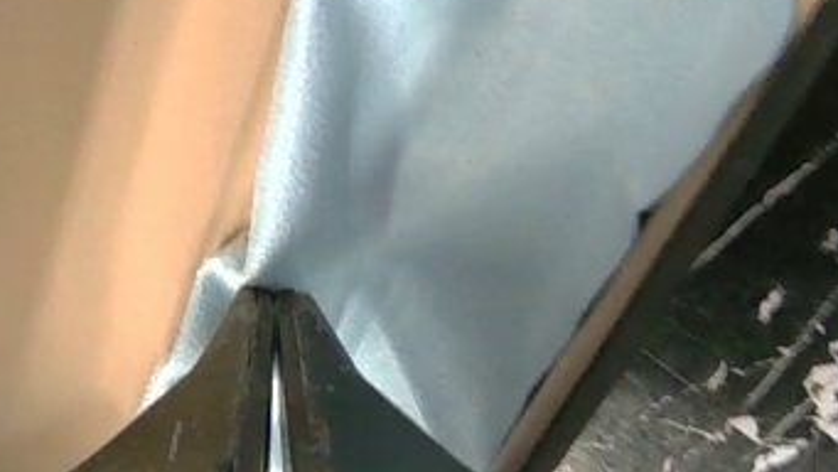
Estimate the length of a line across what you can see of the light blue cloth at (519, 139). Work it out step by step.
True size ≈ 5.7 cm
Endpoints: (282, 54), (664, 191)
Apparent size = √((664 − 282)² + (191 − 54)²) = 406 px
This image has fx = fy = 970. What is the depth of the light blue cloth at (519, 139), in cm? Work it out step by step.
Depth = focal length × true size ÷ apparent size = 970 × 5.7 ÷ 406 = 13.6 cm
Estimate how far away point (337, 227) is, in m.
0.144
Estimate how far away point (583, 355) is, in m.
0.143
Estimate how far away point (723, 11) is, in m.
0.127
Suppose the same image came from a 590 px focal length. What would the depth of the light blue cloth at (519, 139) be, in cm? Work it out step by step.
Depth = focal length × true size ÷ apparent size = 590 × 5.7 ÷ 406 = 8.3 cm
